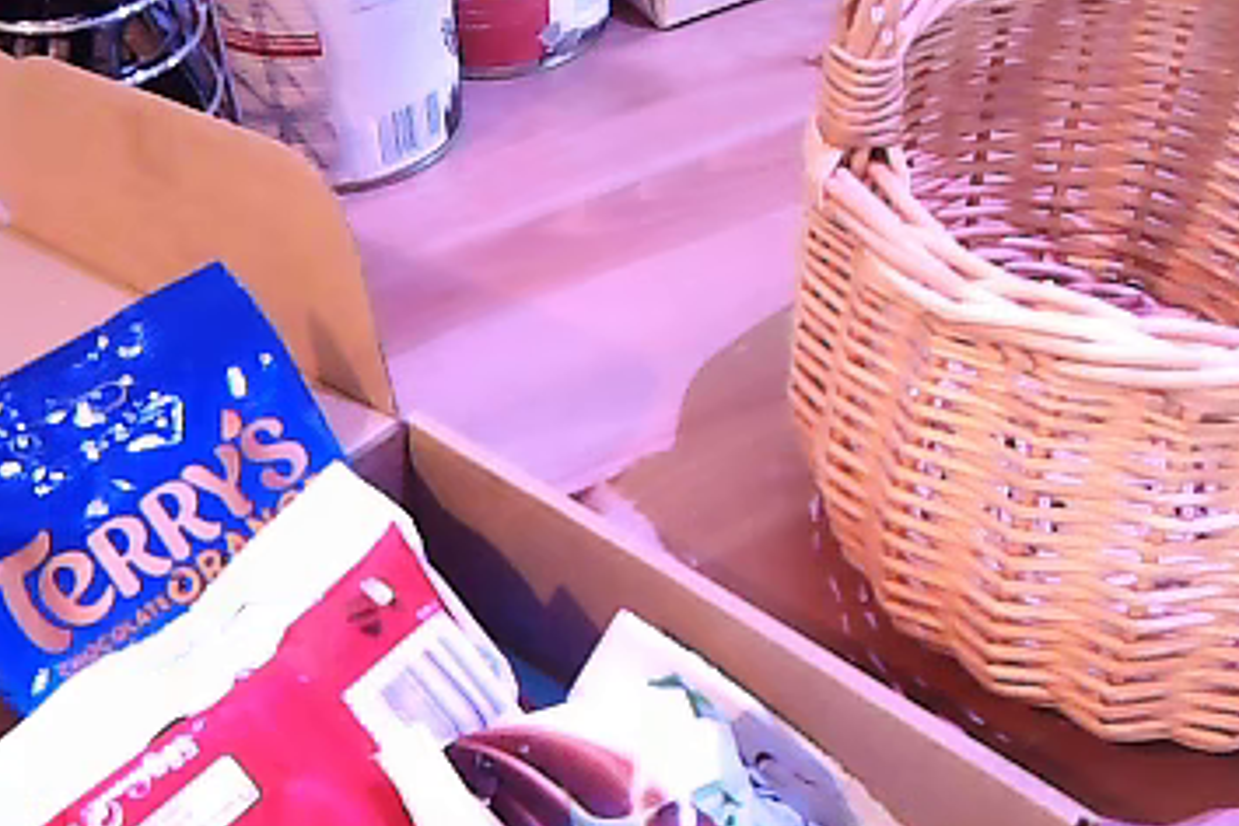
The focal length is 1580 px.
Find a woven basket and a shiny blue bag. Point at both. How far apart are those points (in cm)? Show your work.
Woven basket: pixel (1191, 470), depth ~ 32.6 cm
Shiny blue bag: pixel (57, 512), depth ~ 35.6 cm
Difference across the image ~ 24.1 cm
Depth difference = 35.6 - 32.6 = 3.0 cm
Total distance = sqrt(difference across the image**2 + depth difference**2) = sqrt(24.1**2 + 3.0**2) = 24.3 cm
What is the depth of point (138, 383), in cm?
36.8
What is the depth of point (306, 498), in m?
0.376
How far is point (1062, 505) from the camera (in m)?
0.347
